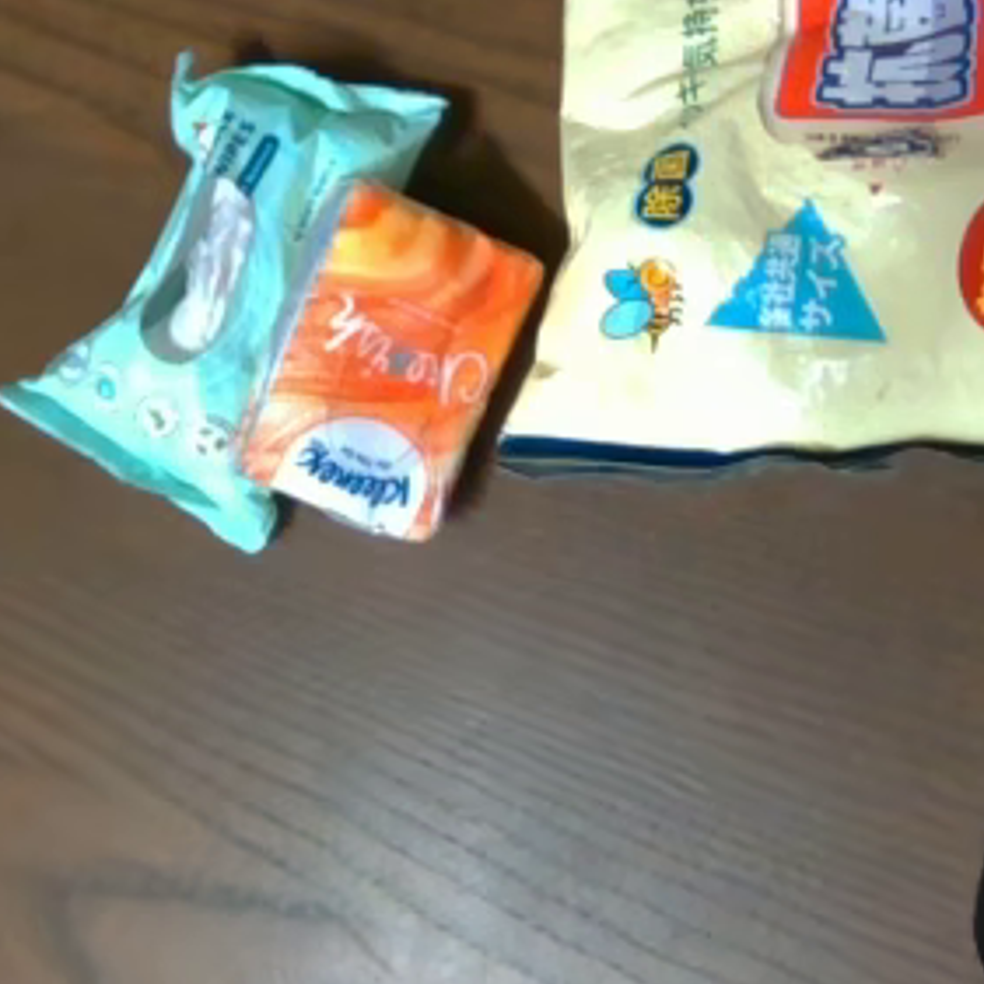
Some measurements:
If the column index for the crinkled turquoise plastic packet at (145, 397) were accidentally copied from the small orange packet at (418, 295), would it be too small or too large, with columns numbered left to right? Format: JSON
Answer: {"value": "too large"}
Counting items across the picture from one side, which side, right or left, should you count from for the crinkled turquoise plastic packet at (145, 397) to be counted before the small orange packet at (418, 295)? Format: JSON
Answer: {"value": "left"}
